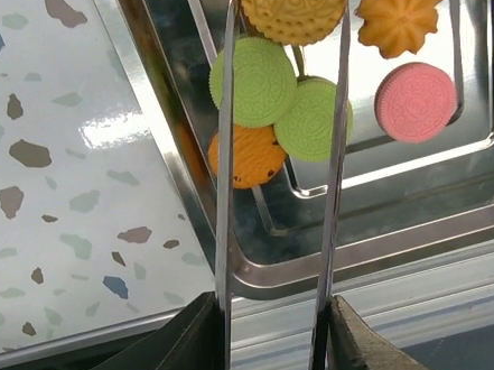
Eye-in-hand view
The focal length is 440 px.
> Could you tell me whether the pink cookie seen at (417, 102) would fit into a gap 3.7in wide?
Yep.
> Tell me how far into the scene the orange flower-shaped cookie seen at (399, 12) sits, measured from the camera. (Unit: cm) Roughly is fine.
21cm.
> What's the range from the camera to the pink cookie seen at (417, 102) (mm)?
243mm.
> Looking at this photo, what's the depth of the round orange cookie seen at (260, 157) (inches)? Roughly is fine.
10in.
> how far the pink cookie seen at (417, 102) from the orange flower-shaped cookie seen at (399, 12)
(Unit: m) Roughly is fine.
0.05m.
